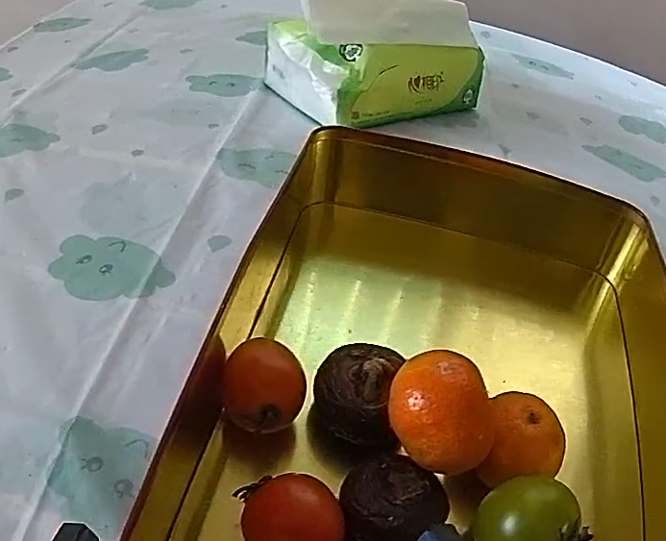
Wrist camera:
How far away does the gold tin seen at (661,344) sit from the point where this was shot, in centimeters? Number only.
23.2
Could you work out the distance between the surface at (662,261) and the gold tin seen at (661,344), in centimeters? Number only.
4.0
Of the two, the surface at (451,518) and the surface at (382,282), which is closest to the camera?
surface at (451,518)
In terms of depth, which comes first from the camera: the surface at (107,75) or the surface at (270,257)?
surface at (270,257)
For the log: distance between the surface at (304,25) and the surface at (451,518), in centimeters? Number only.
32.6
